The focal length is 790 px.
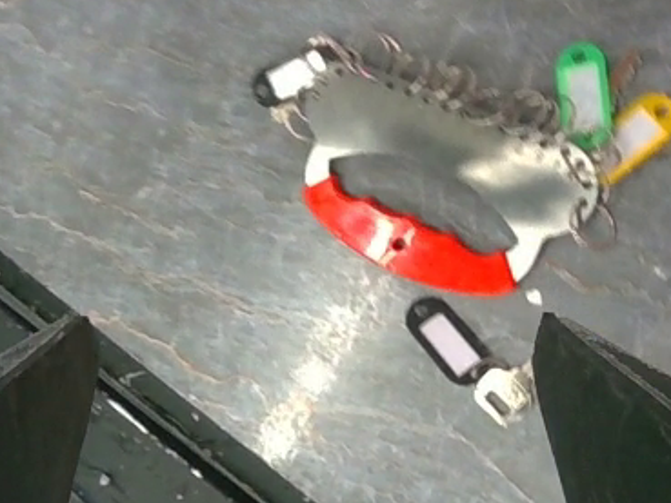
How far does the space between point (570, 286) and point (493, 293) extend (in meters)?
0.035

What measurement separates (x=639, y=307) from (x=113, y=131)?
11.94 inches

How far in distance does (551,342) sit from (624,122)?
9.37 inches

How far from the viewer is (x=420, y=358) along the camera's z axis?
1.271 feet

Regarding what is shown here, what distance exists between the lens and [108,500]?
453mm

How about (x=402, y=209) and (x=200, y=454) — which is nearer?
(x=402, y=209)

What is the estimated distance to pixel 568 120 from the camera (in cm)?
35.6

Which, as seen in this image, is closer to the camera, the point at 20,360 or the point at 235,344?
the point at 20,360

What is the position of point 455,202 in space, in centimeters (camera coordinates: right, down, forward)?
(5.8, -2.4, 38.2)

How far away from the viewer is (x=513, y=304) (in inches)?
14.60

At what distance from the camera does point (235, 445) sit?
431 millimetres

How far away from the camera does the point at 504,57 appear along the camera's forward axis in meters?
0.374

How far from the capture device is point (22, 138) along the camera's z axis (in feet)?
1.597

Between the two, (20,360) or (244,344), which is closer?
(20,360)

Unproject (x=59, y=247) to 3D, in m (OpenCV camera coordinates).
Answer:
(-0.168, -0.002, 0.474)

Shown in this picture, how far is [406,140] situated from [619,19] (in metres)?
0.111

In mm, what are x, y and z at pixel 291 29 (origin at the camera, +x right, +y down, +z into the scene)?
(-23, -118, 417)

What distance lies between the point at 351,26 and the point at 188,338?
19.2 centimetres

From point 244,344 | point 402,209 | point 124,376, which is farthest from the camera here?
point 124,376

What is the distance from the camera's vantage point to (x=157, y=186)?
1.467 feet

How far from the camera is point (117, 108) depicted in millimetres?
459

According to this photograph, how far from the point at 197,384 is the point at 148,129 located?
14.8 centimetres

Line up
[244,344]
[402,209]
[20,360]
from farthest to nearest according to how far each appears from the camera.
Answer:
[244,344] → [402,209] → [20,360]
